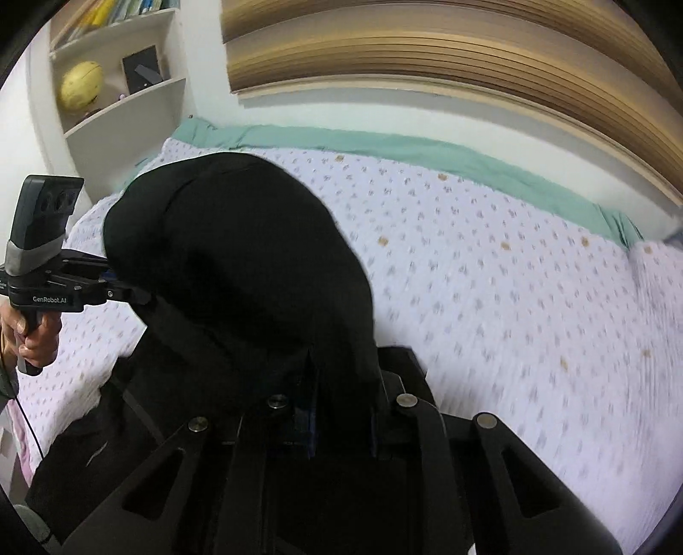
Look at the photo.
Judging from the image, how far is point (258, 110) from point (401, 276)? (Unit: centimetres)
about 72.0 centimetres
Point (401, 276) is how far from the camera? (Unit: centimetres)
about 33.7 centimetres
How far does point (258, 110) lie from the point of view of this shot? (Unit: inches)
about 26.0 inches
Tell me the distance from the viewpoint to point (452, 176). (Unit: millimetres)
about 457 millimetres
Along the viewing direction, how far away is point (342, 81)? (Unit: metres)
about 0.487 metres
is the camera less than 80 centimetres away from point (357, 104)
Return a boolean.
true
